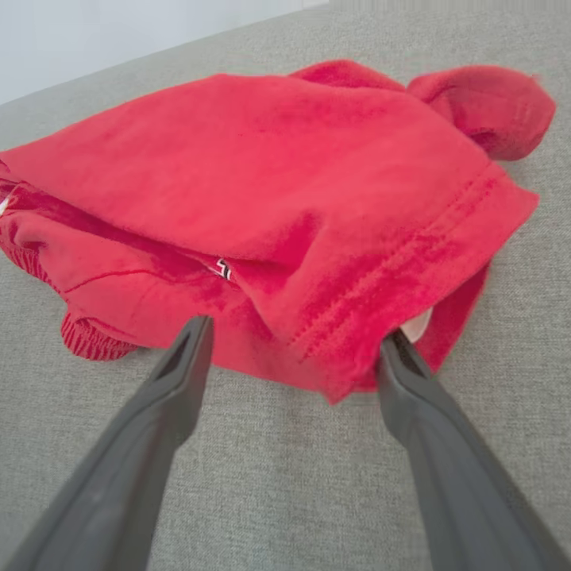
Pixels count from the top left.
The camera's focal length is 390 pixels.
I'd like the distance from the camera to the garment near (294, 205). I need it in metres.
0.133

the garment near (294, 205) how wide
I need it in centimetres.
12.5

